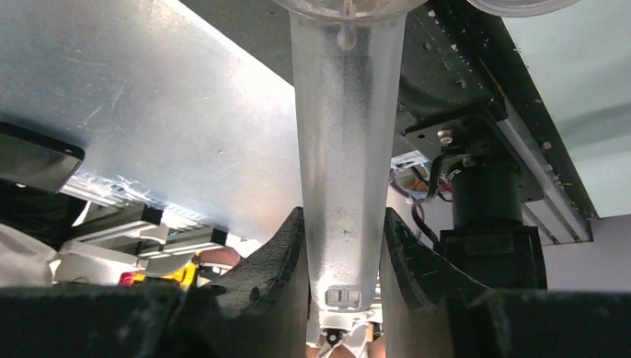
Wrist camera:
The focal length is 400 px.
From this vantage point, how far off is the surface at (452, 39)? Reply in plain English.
About 24.3 cm.
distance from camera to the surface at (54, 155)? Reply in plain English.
Roughly 43.6 cm.
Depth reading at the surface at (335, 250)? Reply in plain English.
12.0 cm from the camera.
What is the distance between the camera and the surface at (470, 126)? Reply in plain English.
32.1 cm.
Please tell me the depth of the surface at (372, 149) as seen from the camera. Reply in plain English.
It's about 9.8 cm away.
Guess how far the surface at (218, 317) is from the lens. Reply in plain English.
Roughly 4.5 cm.
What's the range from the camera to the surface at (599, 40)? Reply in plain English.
It's roughly 22.9 cm from the lens.
